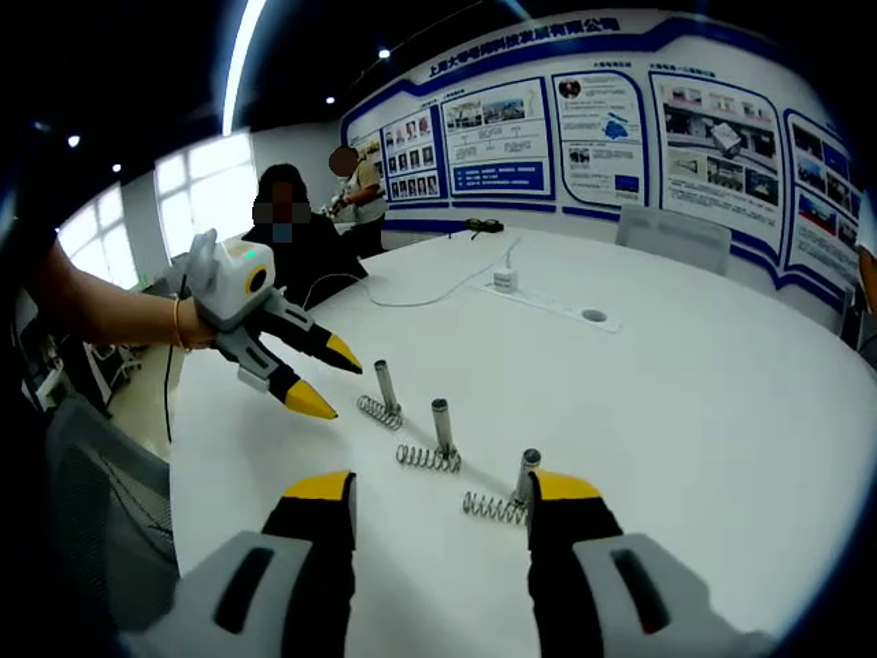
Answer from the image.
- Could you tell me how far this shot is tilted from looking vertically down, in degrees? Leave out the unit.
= 62
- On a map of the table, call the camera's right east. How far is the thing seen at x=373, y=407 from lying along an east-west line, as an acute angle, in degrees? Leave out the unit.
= 37
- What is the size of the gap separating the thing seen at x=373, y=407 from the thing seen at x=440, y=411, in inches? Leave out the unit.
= 2.1
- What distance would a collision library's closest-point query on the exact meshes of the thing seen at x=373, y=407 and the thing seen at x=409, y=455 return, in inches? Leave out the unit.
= 1.0
